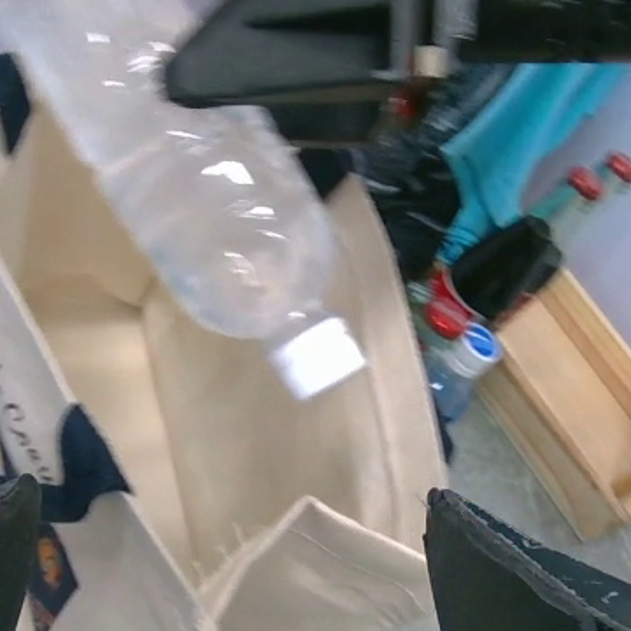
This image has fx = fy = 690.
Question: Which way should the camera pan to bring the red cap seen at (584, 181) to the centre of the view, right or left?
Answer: right

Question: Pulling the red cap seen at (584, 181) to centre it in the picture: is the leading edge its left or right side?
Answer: left

